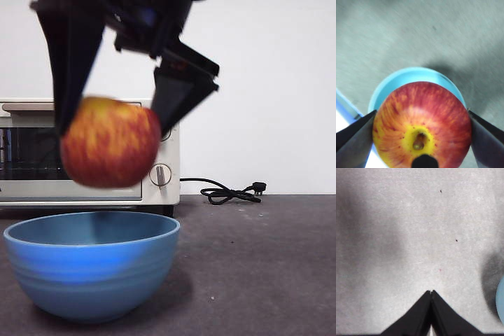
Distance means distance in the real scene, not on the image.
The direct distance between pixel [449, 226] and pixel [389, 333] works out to 8 inches.
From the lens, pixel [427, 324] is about 4 inches away.
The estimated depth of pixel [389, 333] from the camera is 3 inches.
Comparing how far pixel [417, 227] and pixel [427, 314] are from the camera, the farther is pixel [417, 227].
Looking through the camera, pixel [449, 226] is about 11 inches away.
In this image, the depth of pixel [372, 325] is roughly 8 inches.
